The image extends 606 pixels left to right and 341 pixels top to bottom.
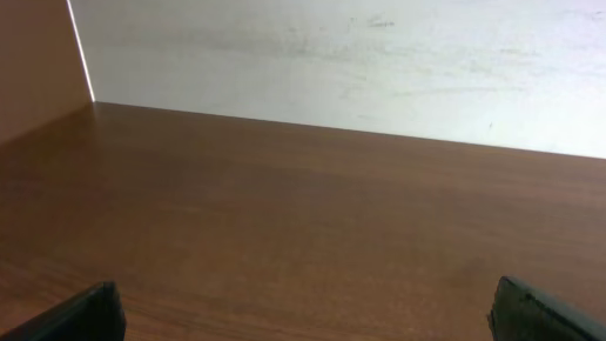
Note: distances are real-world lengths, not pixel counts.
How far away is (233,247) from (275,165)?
173mm

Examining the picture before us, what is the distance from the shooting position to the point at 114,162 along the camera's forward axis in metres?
0.53

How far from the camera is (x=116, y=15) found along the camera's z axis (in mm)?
644

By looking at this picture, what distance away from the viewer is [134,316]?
30.4cm

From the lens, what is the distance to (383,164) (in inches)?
21.02

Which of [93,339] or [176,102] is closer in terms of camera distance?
[93,339]

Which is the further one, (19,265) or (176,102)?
(176,102)

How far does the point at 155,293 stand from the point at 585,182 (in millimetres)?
537

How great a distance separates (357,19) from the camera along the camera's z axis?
21.77 inches

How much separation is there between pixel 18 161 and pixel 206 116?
0.908 feet

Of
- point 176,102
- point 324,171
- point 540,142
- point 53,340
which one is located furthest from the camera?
point 176,102

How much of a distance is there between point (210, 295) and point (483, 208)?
31.7 cm

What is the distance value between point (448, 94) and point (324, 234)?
0.32 metres

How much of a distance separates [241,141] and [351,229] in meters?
0.26

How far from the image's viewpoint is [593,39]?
0.49m

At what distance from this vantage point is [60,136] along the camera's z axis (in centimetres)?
59.4

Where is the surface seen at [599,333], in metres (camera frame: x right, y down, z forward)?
(0.051, 0.028, 0.064)

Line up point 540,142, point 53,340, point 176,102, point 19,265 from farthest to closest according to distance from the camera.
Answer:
point 176,102
point 540,142
point 19,265
point 53,340

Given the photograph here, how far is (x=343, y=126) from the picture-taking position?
2.090 feet

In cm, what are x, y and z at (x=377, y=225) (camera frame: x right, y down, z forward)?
(8.1, 5.9, 41.2)

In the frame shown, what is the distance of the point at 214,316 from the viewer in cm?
30.5

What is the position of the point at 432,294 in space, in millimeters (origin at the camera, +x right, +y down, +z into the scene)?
(112, 107, 328)

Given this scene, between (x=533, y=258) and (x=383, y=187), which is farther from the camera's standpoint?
(x=383, y=187)
